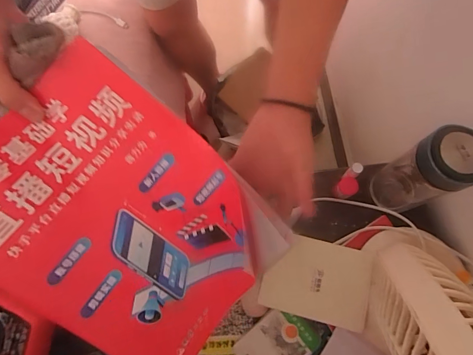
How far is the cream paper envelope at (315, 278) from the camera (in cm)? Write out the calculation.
Opposite edges: (263, 274), (367, 304)
Actual span ≈ 15.3 cm
Span in the image = √((367 − 263)² + (304 − 274)²) = 108 px
Focal length ≈ 340 px
Distance from the camera = focal length × actual span ÷ span in the image = 340 × 15.3 ÷ 108 = 48.2 cm
